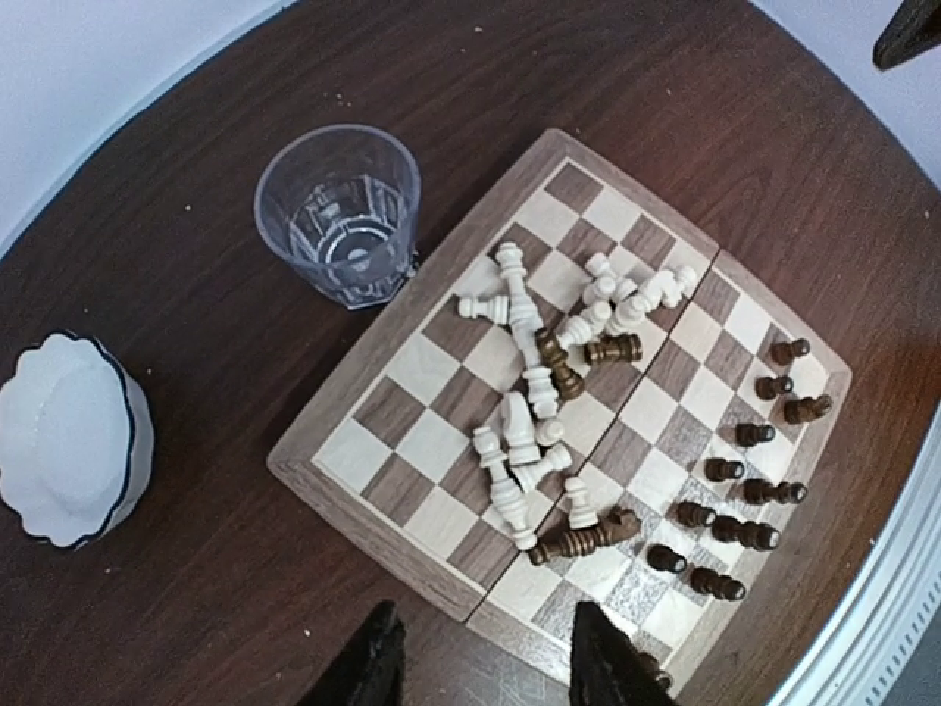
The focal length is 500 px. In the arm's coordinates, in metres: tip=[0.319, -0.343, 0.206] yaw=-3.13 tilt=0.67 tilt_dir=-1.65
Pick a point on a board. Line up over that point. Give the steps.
Board: at (377, 455)
Going straight down, the gripper lands at: (466, 540)
Offset right in the image ~ -0.049 m
Offset up in the image ~ 0.046 m
Image right, in the arm's axes = (cos(yaw), sin(yaw)) = (cos(-3.13), sin(-3.13)) = (-1.000, -0.012)
Image up, in the arm's axes = (-sin(yaw), cos(yaw)) = (0.012, -1.000)
Move = offset right * image right + offset up * image up = -0.049 * (-1.000, -0.012) + 0.046 * (0.012, -1.000) = (0.050, -0.045) m
New position = tip + move = (0.319, -0.343) + (0.050, -0.045) = (0.369, -0.388) m
Distance to move = sqrt(0.050**2 + (-0.045)**2) = 0.067 m
Lined up before moving (within 0.02 m)? 0.067 >= 0.02, so no
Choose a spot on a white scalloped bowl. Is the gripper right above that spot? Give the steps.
White scalloped bowl: at (77, 430)
Going straight down, the gripper lands at: (466, 540)
Offset right in the image ~ -0.273 m
Offset up in the image ~ 0.048 m
Image right, in the arm's axes = (cos(yaw), sin(yaw)) = (cos(-3.13), sin(-3.13)) = (-1.000, -0.012)
Image up, in the arm's axes = (-sin(yaw), cos(yaw)) = (0.012, -1.000)
Move = offset right * image right + offset up * image up = -0.273 * (-1.000, -0.012) + 0.048 * (0.012, -1.000) = (0.274, -0.045) m
New position = tip + move = (0.319, -0.343) + (0.274, -0.045) = (0.593, -0.388) m
Distance to move = sqrt(0.274**2 + (-0.045)**2) = 0.278 m
Lined up (within 0.02 m)? 0.278 >= 0.02, so no
